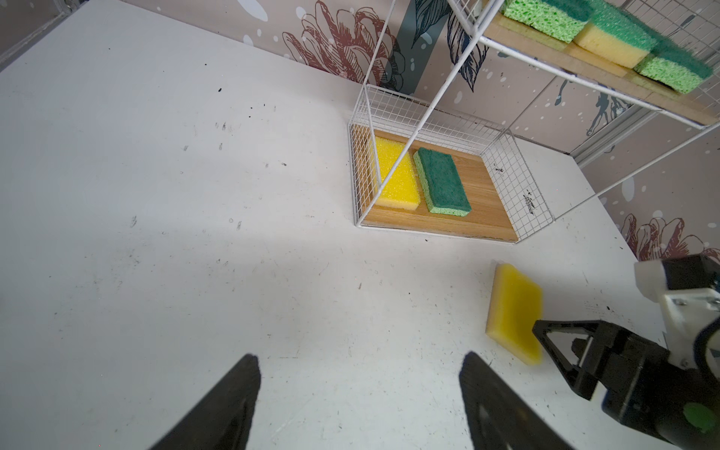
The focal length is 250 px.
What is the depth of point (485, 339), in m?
0.333
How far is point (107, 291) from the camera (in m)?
0.227
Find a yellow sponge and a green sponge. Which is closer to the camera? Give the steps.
Yellow sponge: at (516, 302), depth ≈ 35.8 cm
Green sponge: at (446, 199), depth ≈ 39.4 cm
Depths: 35.8 < 39.4
Answer: yellow sponge
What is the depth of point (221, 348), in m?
0.234
